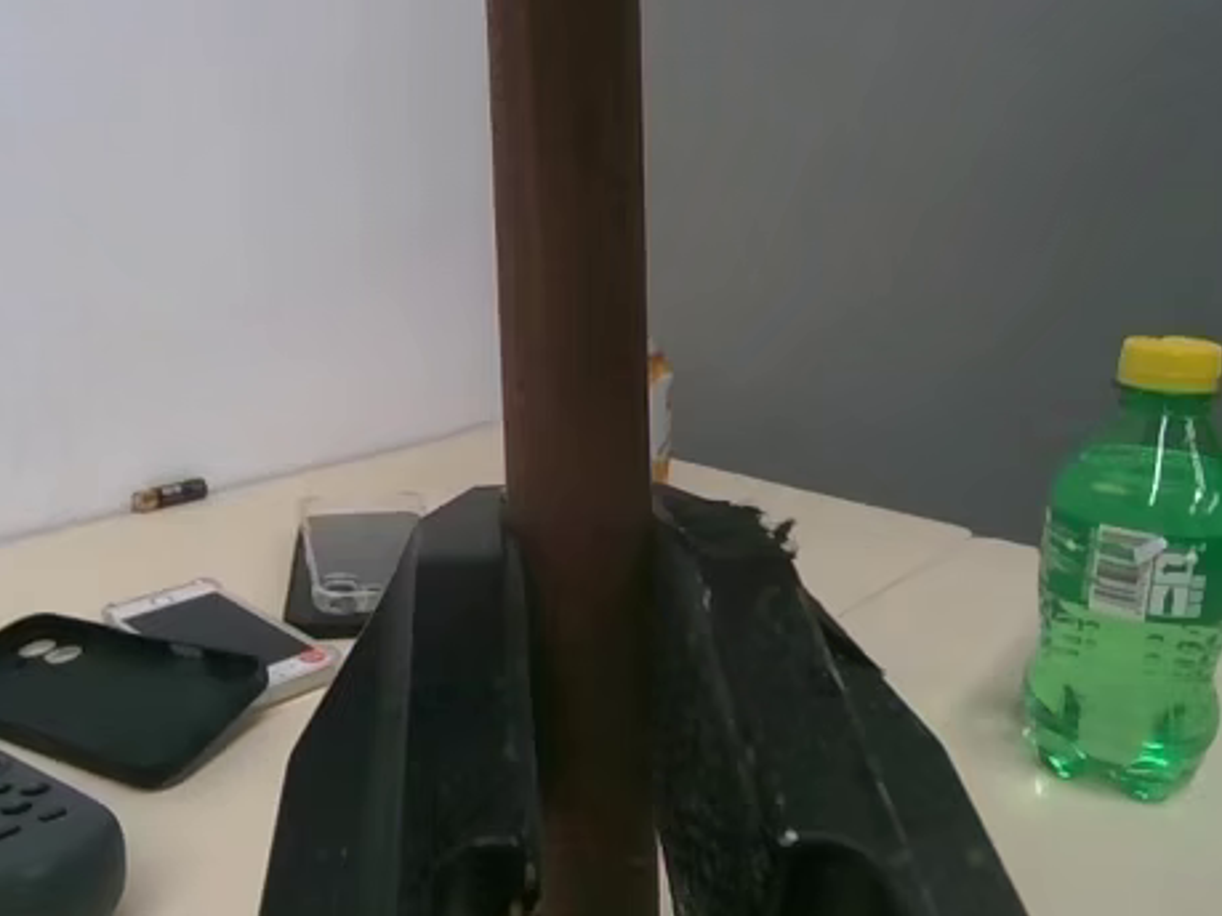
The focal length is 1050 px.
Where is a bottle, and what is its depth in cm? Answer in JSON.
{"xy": [1148, 525], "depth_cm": 34.5}
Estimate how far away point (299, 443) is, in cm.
78.2
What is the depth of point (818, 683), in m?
0.066
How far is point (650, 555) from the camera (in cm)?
8.6
